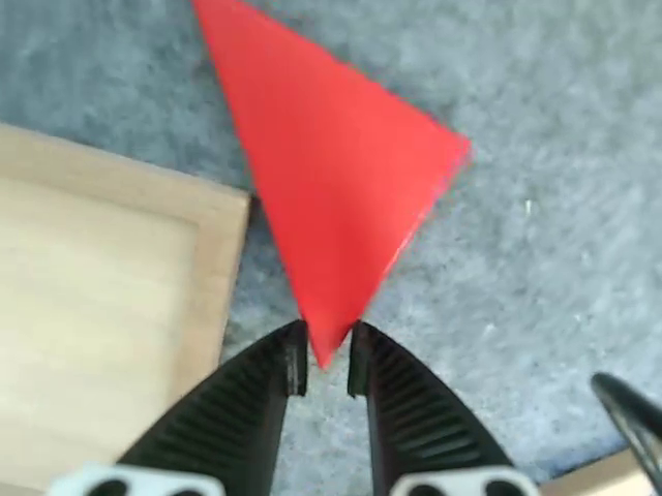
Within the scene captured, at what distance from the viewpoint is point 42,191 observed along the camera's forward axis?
0.117m

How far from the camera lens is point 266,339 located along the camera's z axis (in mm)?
110

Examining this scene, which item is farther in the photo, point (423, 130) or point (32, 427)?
point (32, 427)

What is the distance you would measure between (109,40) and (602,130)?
11.7 cm

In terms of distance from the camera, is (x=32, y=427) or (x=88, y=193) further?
(x=32, y=427)

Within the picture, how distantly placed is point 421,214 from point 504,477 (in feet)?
0.186

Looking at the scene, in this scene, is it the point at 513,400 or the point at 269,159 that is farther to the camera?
the point at 513,400

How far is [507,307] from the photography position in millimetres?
126

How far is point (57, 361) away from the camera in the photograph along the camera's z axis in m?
0.132

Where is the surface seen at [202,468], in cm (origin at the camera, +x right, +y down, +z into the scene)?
(-2.3, 3.6, 7.7)

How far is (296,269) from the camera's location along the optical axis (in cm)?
11.5

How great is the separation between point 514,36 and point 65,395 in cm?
15.2

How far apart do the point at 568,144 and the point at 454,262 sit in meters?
0.039

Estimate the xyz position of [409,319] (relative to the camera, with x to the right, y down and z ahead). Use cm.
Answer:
(1.8, 2.0, 12.8)

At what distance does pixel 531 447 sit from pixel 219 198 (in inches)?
4.55

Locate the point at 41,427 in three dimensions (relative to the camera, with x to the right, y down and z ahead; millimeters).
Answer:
(-90, 54, 139)

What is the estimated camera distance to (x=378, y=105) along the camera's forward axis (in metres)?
0.102

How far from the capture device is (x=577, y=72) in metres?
0.107

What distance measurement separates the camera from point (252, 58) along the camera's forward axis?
3.92 inches

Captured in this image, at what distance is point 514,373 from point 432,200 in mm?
60

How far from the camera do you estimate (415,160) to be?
0.105m
